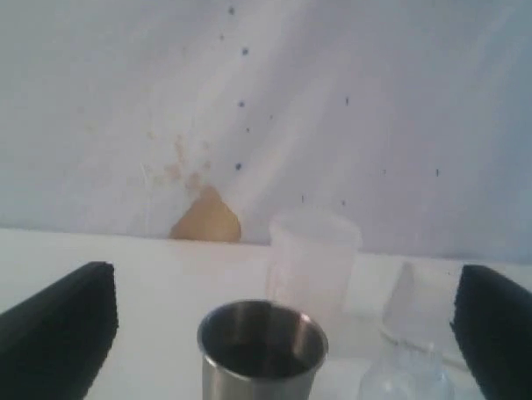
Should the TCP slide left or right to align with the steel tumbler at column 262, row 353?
left
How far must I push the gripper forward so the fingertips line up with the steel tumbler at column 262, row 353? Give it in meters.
0.156 m
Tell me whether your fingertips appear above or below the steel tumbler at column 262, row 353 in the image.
above
